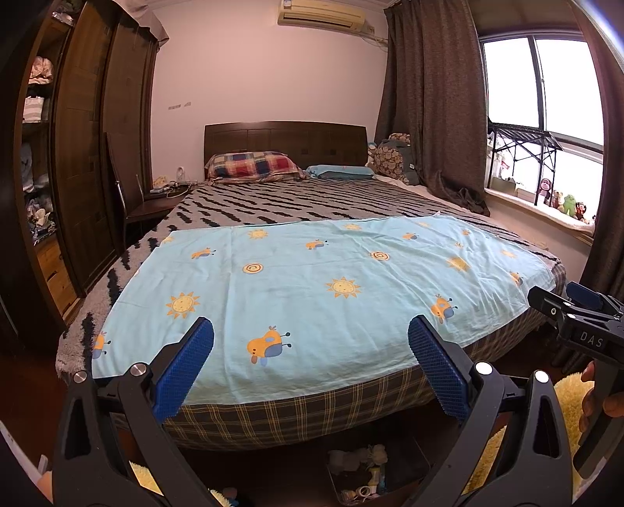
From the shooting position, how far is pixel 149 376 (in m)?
0.061

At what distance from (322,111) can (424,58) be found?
1047 mm

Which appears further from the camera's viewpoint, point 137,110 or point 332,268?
point 137,110

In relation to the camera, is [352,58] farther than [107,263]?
Yes

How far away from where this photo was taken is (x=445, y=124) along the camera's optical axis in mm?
1278

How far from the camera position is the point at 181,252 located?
542 mm

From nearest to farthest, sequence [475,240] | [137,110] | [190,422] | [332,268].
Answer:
[190,422]
[332,268]
[475,240]
[137,110]

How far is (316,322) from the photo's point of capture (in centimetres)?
33.9

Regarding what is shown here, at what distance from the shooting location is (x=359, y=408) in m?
0.297

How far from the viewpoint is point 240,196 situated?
1240 mm

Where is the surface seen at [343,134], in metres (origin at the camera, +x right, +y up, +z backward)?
(0.282, 1.083, -2.026)

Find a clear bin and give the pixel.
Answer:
[363, 474]

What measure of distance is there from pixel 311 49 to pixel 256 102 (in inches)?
29.74

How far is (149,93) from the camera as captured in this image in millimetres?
1407

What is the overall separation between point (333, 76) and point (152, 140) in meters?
1.756

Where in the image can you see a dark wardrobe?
[82,156]

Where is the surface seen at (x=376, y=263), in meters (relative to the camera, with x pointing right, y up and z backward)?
(0.139, -0.026, -0.511)

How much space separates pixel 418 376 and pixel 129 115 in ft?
7.225

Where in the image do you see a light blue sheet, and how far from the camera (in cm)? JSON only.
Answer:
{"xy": [312, 281], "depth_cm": 44.3}

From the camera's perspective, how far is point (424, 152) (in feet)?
4.892
